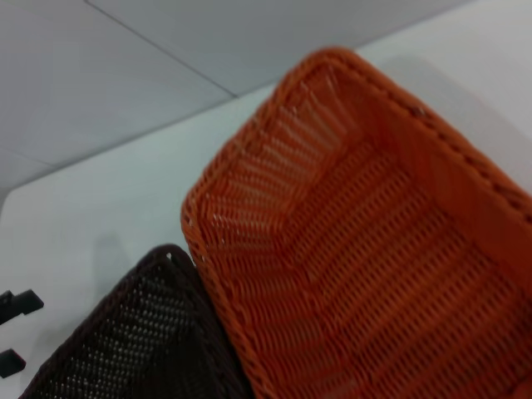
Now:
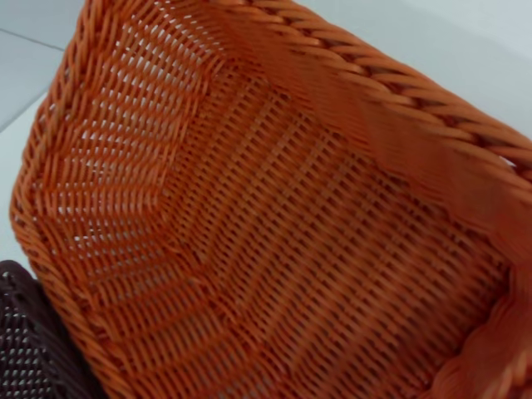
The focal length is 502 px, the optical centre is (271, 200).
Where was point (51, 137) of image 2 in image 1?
[228, 164]
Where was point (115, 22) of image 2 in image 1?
[300, 95]
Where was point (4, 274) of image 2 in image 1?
[168, 255]
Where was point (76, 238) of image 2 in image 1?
[222, 240]
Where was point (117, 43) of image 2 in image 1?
[295, 110]
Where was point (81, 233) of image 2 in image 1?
[227, 238]
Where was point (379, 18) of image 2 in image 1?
[493, 134]
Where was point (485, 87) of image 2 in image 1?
out of view
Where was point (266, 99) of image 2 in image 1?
[390, 172]
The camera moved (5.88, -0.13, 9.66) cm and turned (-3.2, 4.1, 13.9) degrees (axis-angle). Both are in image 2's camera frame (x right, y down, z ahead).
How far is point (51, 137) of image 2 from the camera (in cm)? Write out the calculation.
In image 1: (228, 164)
Lens distortion: small
Corrected for the turn = (228, 164) rotated by (3.2, -4.1, -13.9) degrees = (181, 151)
Shift in x = 181 − 51 = 130 px
Pixels from centre = 181 − 271 = -90 px
Depth = (focal length × move right − pixels from centre × move ahead) ÷ shift = (502 × 5.88 − (-90) × 9.66) ÷ 130 = (2951.76 − (-869.4)) ÷ 130 = 3821.16 ÷ 130 = 29.4 cm
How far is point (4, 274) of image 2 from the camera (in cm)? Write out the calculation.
In image 1: (168, 255)
Lens distortion: small
Corrected for the turn = (168, 255) rotated by (3.2, -4.1, -13.9) degrees = (144, 255)
Shift in x = 144 − 4 = 140 px
Pixels from centre = 144 − 271 = -127 px
Depth = (focal length × move right − pixels from centre × move ahead) ÷ shift = (502 × 5.88 − (-127) × 9.66) ÷ 140 = (2951.76 − (-1226.82)) ÷ 140 = 4178.58 ÷ 140 = 29.8 cm
